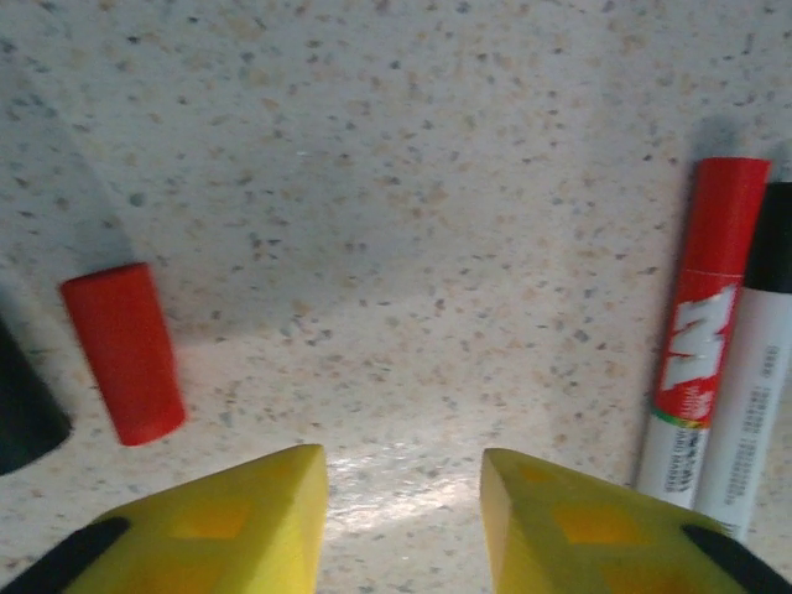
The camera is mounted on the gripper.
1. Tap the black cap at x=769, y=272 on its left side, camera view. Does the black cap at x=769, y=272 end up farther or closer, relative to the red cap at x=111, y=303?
farther
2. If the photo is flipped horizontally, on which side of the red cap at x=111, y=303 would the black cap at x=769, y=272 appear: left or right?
left
